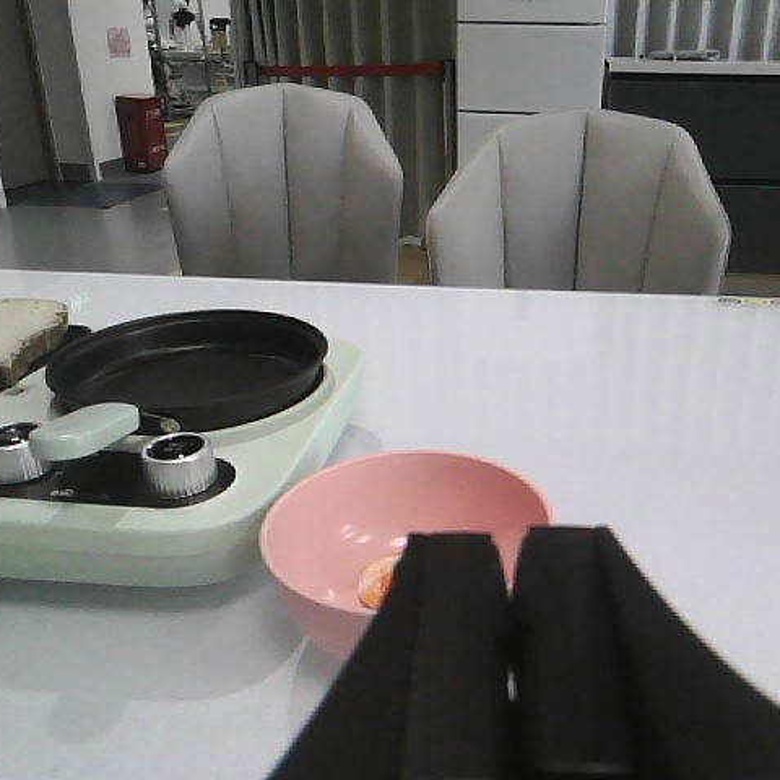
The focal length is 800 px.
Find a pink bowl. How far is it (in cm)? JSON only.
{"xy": [353, 512], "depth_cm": 40.9}
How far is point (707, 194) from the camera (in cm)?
122.4
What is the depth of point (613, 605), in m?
0.091
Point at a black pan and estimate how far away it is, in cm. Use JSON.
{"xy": [215, 369], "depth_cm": 53.8}
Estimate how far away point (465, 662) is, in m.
0.083
